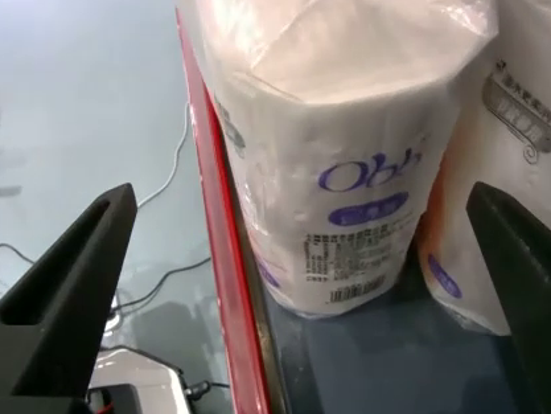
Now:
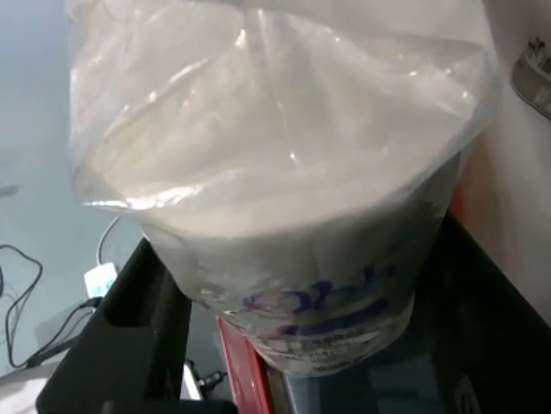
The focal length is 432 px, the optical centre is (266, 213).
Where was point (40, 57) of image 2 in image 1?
[54, 64]
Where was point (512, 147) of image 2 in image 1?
[481, 147]
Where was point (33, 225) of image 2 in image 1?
[33, 226]
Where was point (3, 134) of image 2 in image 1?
[11, 135]
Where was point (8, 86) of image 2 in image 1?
[20, 90]
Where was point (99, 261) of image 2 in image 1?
hidden
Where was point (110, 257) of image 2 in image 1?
hidden
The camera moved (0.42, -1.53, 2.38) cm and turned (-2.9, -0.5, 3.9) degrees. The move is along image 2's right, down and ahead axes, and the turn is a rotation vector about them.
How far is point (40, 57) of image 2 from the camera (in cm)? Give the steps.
Match in image 1: (54, 64)
Lens distortion: small
With the camera's turn undone = (54, 64) rotated by (2.9, 0.5, -3.9) degrees = (44, 55)
Disparity in x = 44 − 40 = 4 px, too small to triangulate
Estimated depth ≈ 156.7 cm
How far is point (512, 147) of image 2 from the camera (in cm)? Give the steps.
Match in image 1: (481, 147)
Lens distortion: small
With the camera's turn undone = (481, 147) rotated by (2.9, 0.5, -3.9) degrees = (482, 109)
Disparity in y = 109 − 147 = -38 px
Pixels from centre = 109 − 213 = -104 px
Depth = (focal length × move down − pixels from centre × move ahead) / disparity = (432 × (-1.53) − (-104) × 2.38) / (-38) = (-660.96 − (-247.52)) / (-38) = -413.44 / (-38) = 10.9 cm
